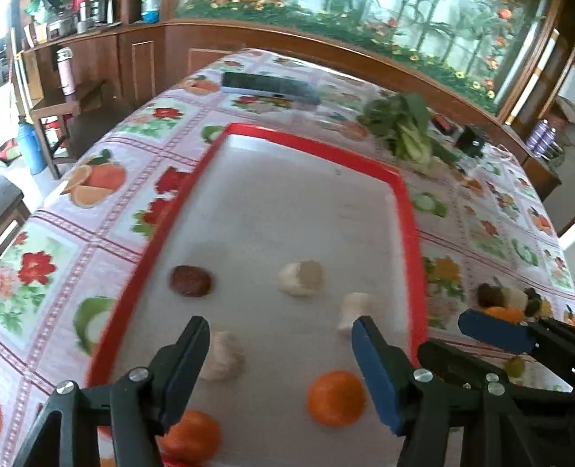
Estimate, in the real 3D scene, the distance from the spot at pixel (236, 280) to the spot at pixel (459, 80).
1.467 meters.
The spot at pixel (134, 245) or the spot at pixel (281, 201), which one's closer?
The spot at pixel (134, 245).
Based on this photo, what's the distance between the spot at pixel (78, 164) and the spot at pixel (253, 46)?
1.110 meters.
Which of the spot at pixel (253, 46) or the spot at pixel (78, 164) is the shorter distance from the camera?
The spot at pixel (78, 164).
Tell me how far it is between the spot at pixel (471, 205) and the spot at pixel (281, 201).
0.304 meters.
